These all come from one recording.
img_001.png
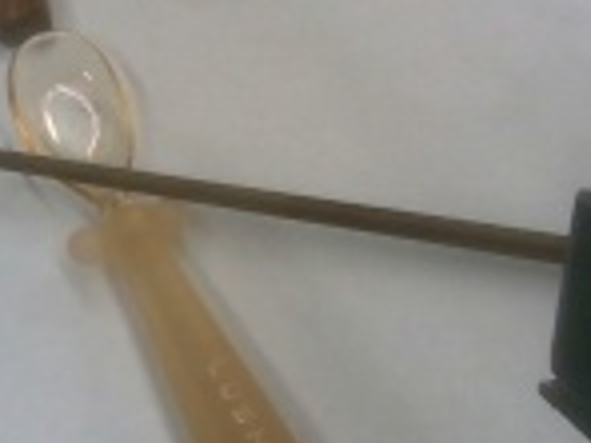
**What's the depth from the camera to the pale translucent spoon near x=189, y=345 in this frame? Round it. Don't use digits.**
eighteen centimetres

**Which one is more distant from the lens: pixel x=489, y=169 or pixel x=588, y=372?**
pixel x=489, y=169

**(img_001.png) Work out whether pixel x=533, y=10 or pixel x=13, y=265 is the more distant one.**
pixel x=533, y=10

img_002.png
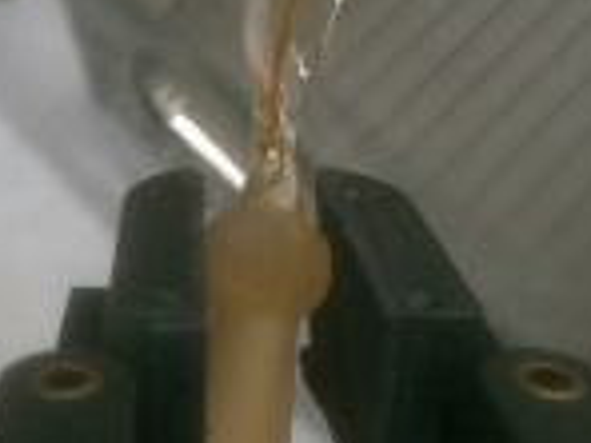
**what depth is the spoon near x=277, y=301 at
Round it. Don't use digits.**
nine centimetres

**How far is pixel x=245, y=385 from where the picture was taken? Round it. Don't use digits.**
eight centimetres

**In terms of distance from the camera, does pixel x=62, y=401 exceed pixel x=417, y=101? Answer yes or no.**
no

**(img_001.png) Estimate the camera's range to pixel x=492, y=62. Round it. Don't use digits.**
twenty-two centimetres

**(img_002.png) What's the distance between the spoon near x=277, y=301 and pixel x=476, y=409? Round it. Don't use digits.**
two centimetres

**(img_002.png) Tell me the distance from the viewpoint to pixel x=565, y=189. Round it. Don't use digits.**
twenty-four centimetres

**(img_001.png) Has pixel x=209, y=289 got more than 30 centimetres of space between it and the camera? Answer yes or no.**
no

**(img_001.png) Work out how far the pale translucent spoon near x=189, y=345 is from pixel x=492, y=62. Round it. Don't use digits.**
ten centimetres

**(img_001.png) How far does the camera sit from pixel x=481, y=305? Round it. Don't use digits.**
nineteen centimetres

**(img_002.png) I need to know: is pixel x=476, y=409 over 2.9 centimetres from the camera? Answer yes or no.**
yes

